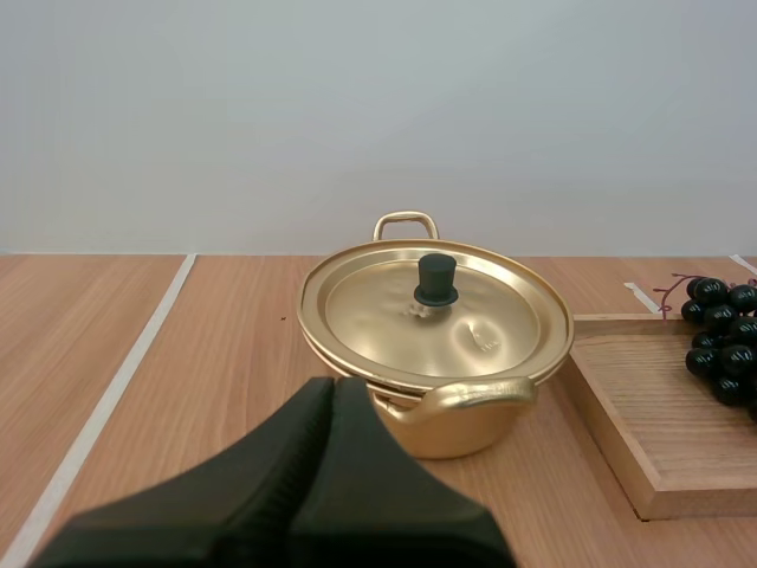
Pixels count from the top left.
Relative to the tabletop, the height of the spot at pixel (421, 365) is 0.069 m.
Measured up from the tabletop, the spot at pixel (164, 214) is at 0.044 m.
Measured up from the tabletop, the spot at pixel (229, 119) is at 0.136 m.
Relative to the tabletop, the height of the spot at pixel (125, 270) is 0.000 m.
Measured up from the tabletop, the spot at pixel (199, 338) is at 0.000 m.
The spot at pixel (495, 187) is 0.077 m above the tabletop.
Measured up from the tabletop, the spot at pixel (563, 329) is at 0.071 m.
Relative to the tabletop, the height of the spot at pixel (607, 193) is 0.074 m.
